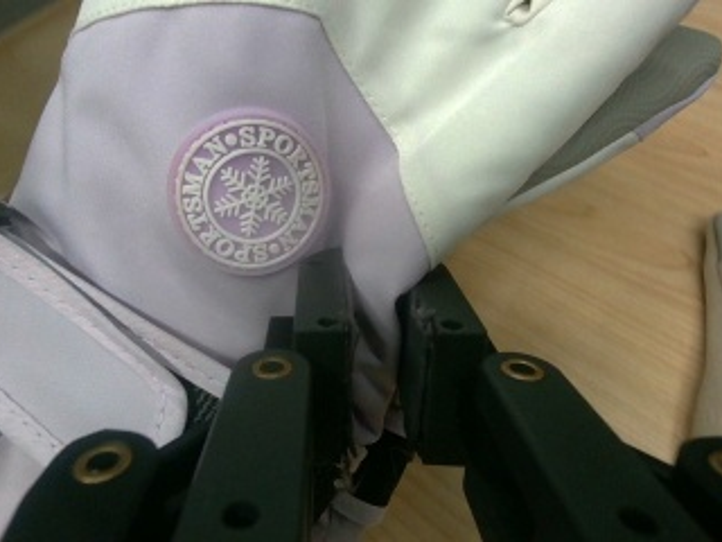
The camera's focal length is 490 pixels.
Prompt: What distance separates the round lilac snowflake badge located at (251,190) from the camera?
Response: About 85 mm.

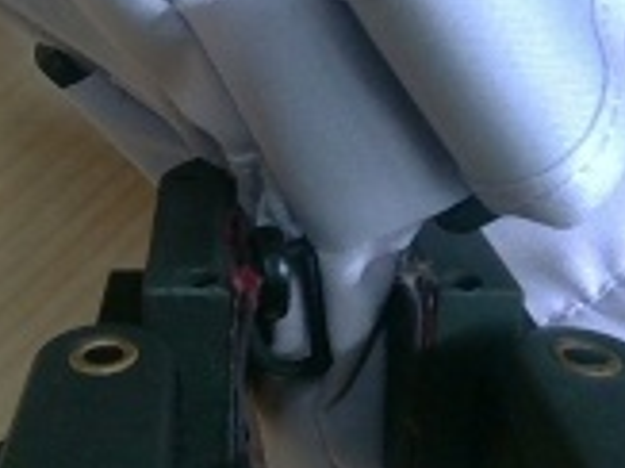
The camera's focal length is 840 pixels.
Prompt: What distance separates the small black buckle located at (289,308) from the camera?
Response: About 87 mm.

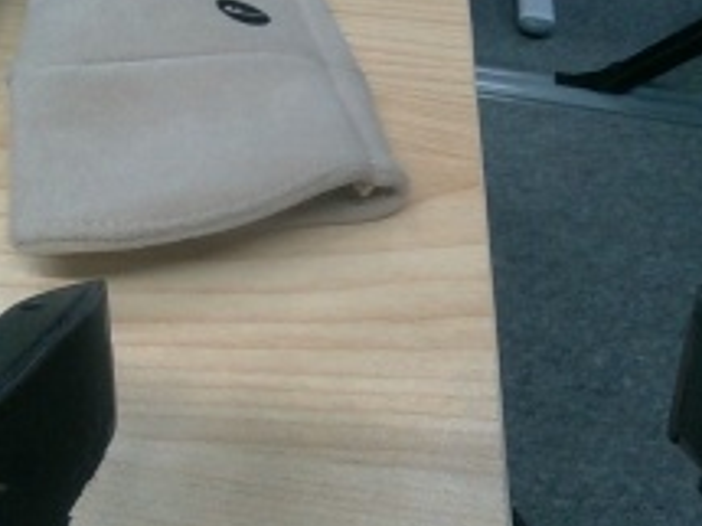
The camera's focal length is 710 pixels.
Prompt: What distance separates point (226,259) from the camera?
Response: About 151 mm.

